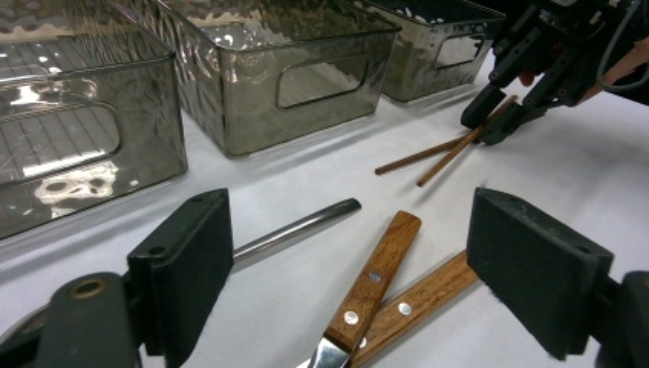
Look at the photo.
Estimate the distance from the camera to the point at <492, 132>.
28.2 centimeters

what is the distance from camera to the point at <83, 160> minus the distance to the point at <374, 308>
2.3 centimeters

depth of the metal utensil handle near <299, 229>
19.1 centimeters

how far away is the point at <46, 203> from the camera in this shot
16.0 centimeters

